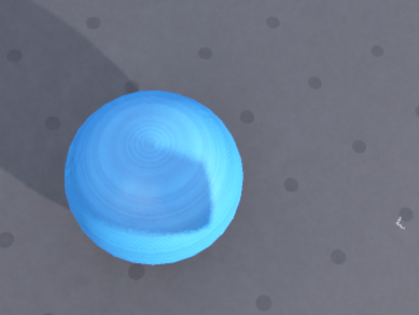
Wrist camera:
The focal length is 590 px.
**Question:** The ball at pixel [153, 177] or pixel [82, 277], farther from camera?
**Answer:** pixel [82, 277]

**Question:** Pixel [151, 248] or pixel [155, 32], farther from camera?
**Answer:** pixel [155, 32]

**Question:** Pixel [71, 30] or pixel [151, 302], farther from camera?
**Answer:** pixel [71, 30]

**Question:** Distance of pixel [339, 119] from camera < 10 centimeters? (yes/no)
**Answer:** No

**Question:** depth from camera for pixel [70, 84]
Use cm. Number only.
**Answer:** 23.5

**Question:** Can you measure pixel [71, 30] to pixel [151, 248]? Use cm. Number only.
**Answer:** 10.9

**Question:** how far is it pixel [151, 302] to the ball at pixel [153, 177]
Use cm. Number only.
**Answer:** 5.9

